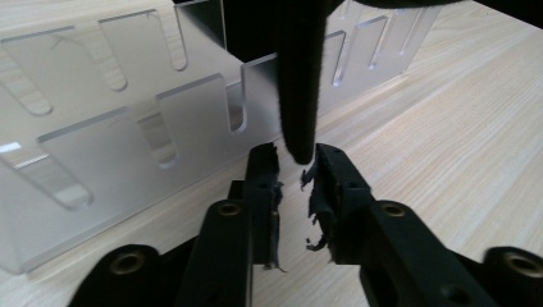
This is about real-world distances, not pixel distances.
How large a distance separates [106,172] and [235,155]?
70 millimetres

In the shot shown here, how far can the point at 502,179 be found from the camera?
7.38 inches

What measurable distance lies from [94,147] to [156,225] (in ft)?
0.20

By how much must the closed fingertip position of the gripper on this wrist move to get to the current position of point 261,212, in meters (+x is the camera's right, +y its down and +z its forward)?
(-0.012, 0.009, -0.034)

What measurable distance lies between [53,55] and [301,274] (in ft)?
0.52

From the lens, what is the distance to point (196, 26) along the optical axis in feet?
0.54

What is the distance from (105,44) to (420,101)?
23.0 cm

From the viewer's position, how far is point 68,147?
0.09 metres

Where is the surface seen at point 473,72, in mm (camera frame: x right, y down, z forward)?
(199, -80, 272)

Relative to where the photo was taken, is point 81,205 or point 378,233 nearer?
point 378,233

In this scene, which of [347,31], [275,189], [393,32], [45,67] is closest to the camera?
[275,189]

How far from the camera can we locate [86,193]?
11.7cm

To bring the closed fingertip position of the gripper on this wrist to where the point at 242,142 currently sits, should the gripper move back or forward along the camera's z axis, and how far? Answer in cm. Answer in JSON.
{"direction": "forward", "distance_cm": 4.7}

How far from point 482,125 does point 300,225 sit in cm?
17.8

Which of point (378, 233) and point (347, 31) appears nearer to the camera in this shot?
point (378, 233)

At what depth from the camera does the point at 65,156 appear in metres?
0.10

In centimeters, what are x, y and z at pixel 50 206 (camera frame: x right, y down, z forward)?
(-8.6, 2.1, 10.7)

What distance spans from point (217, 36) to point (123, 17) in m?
0.06

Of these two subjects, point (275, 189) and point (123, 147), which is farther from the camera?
point (123, 147)

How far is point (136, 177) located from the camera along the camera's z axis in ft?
0.41

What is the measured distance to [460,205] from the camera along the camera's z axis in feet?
0.56

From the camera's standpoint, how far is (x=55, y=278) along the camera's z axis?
12.7 centimetres

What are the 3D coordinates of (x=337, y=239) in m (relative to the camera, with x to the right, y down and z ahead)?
(0.019, 0.024, 0.078)

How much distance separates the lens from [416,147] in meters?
0.20

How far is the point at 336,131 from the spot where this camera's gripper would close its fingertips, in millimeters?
98

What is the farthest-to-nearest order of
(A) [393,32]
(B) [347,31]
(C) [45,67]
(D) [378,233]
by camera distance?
1. (A) [393,32]
2. (B) [347,31]
3. (C) [45,67]
4. (D) [378,233]

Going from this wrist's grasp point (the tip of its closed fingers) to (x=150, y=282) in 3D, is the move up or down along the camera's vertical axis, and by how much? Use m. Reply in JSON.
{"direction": "down", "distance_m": 0.018}
